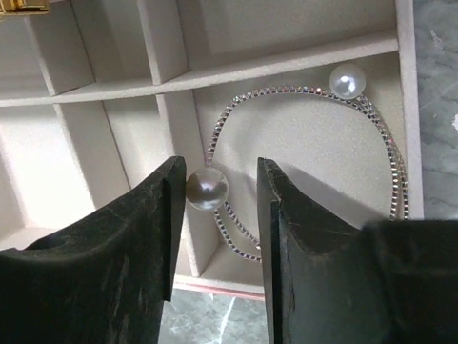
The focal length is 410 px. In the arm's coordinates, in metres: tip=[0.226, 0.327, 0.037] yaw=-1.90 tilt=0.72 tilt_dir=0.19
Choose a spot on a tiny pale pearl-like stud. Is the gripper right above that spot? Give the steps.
Tiny pale pearl-like stud: pixel (208, 185)
Spot straight below the gripper: (242, 151)
Error right in the picture ≈ -0.007 m
Error up in the picture ≈ -0.009 m
Picture right, in the arm's axes = (cos(yaw), sin(yaw)) = (cos(-1.90), sin(-1.90)) = (-0.323, -0.946)
Picture up, in the arm's axes = (-sin(yaw), cos(yaw)) = (0.946, -0.323)
Move = error right × picture right + error up × picture up = -0.007 × (-0.323, -0.946) + (-0.009) × (0.946, -0.323) = (-0.006, 0.010) m
Goal = tip + move = (0.226, 0.327) + (-0.006, 0.010) = (0.220, 0.337) m
Length of the move = √((-0.006)² + 0.010²) = 0.012 m
Lined up (within 0.02 m)? 0.012 < 0.02, so yes
